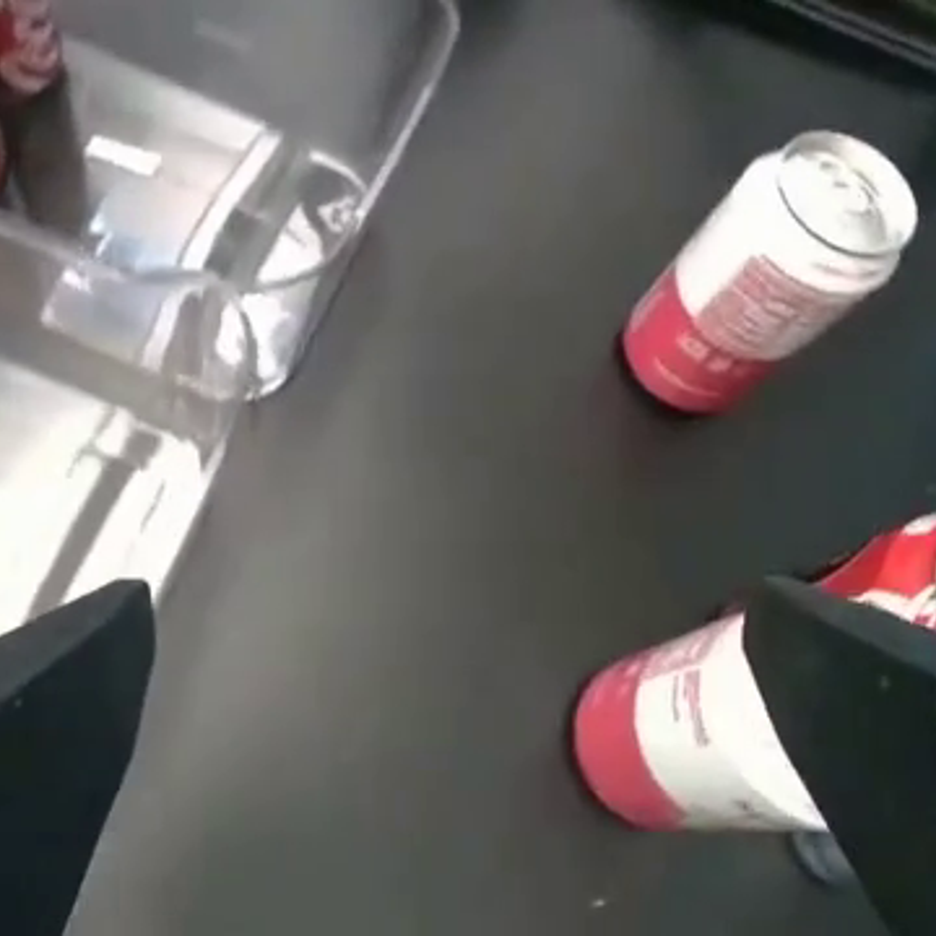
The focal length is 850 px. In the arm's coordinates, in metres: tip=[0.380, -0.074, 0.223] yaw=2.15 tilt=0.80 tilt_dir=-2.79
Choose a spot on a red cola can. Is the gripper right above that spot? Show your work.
Red cola can: at (794, 248)
Where the gripper would land: (271, 778)
Offset right in the image ≈ 0.165 m
Offset up in the image ≈ 0.170 m
Image right, in the arm's axes = (cos(yaw), sin(yaw)) = (cos(2.15), sin(2.15)) = (-0.547, 0.837)
Image up, in the arm's axes = (-sin(yaw), cos(yaw)) = (-0.837, -0.547)
Move = offset right × image right + offset up × image up = 0.165 × (-0.547, 0.837) + 0.170 × (-0.837, -0.547) = (-0.233, 0.045) m
Goal = tip + move = (0.380, -0.074) + (-0.233, 0.045) = (0.147, -0.029) m
Length of the move = √((-0.233)² + 0.045²) = 0.237 m
Lined up (within 0.02 m)? 0.237 ≥ 0.02, so no
